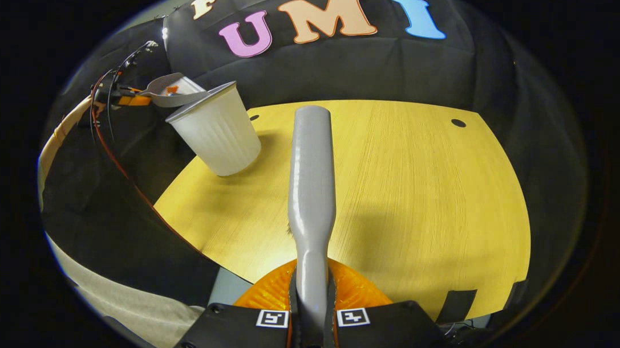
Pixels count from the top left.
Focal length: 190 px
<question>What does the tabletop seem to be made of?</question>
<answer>It seems to be made of wood, or something with a wood-grain finish.</answer>
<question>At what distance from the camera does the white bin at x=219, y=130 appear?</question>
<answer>36.4 cm</answer>
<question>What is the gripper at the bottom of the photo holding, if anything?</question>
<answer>It is holding a smooth grey object that looks like a long handle.</answer>
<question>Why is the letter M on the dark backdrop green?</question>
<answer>It isn't green; it's orange.</answer>
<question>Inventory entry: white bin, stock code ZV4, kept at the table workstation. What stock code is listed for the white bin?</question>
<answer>The stock code listed for the white bin is ZV4.</answer>
